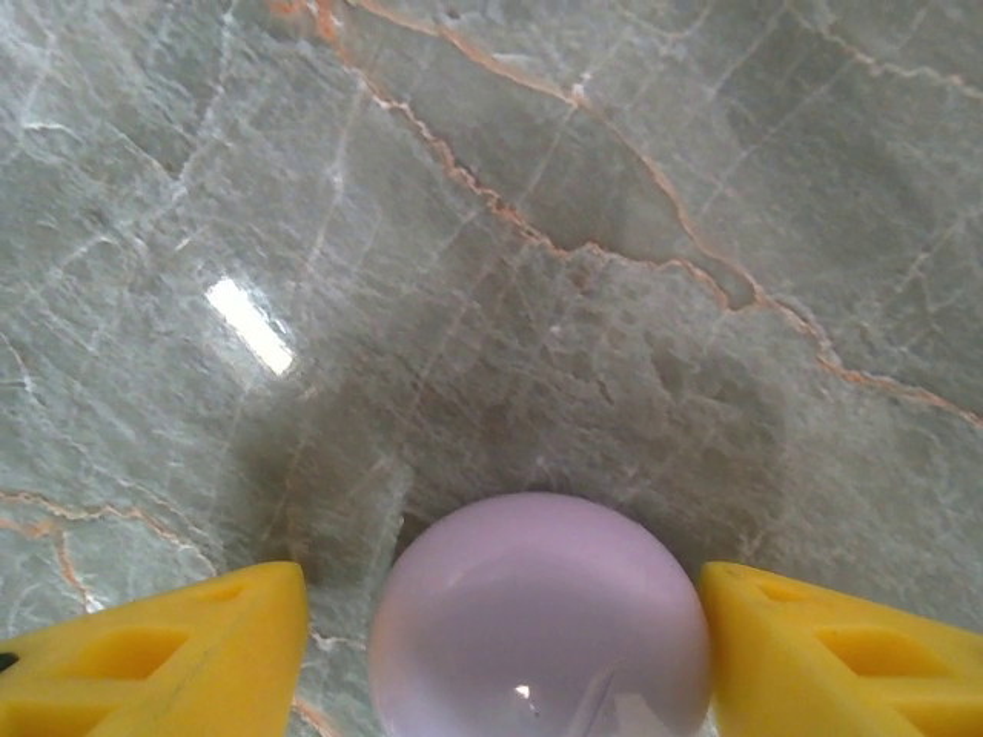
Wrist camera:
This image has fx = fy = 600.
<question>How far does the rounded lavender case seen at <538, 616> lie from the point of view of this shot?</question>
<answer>about 3.0 inches</answer>
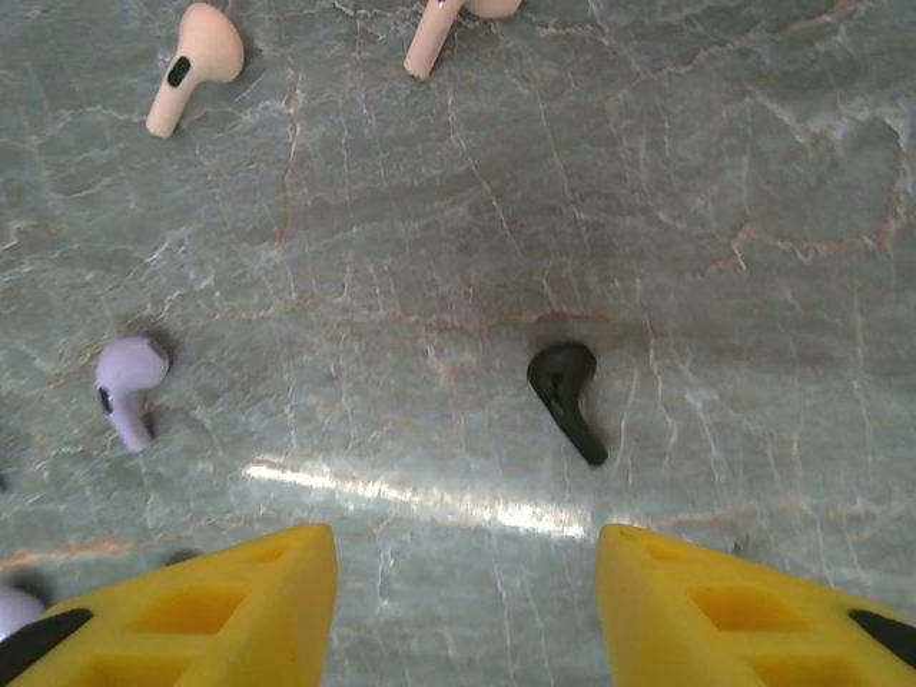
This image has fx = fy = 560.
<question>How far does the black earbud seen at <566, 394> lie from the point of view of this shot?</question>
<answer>about 5.0 inches</answer>
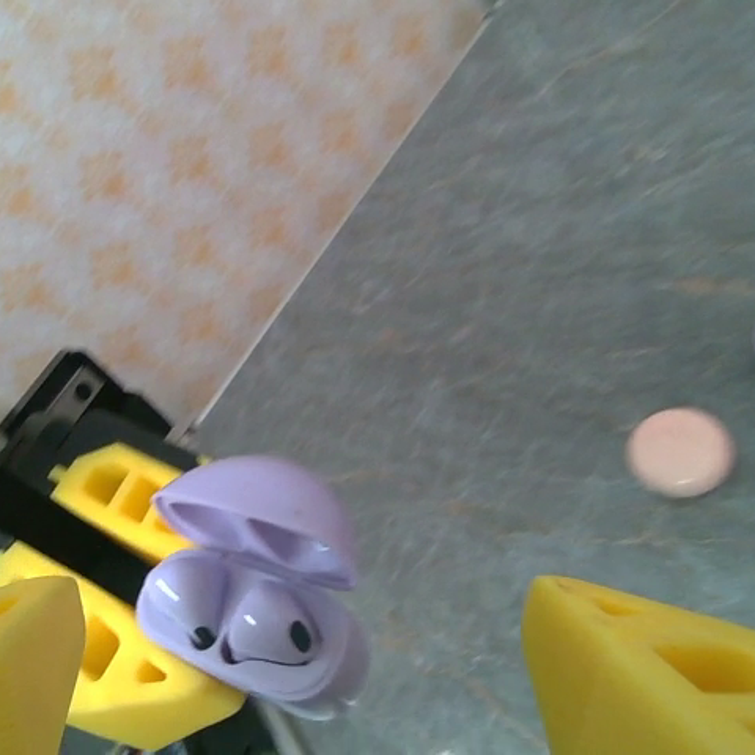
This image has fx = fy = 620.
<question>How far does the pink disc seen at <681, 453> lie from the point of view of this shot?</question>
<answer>about 12.8 inches</answer>
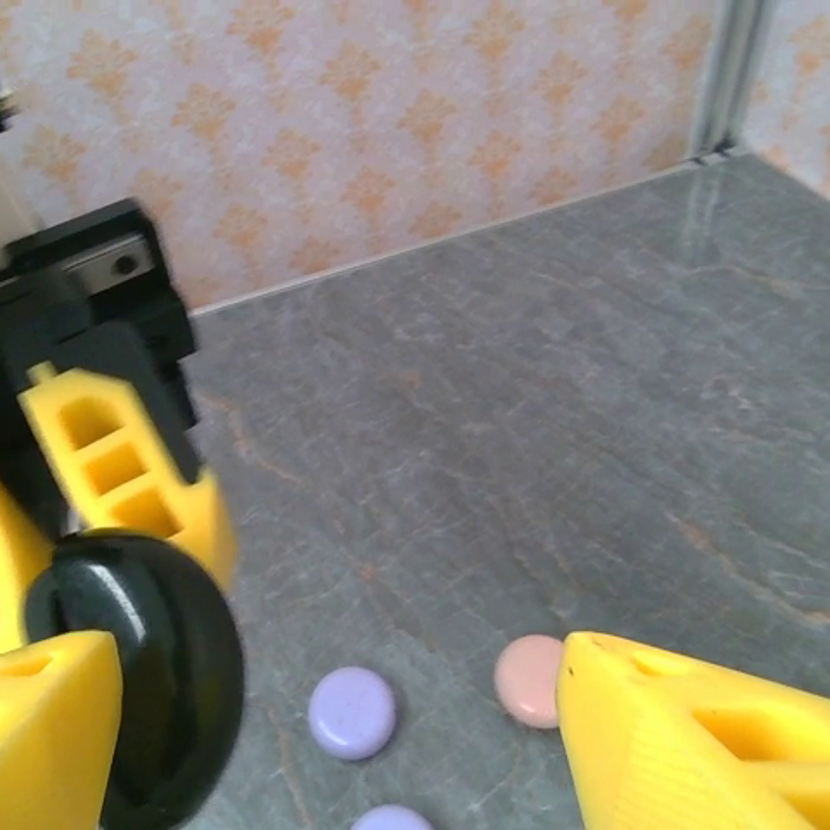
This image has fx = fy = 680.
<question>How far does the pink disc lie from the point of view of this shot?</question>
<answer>about 14.3 inches</answer>
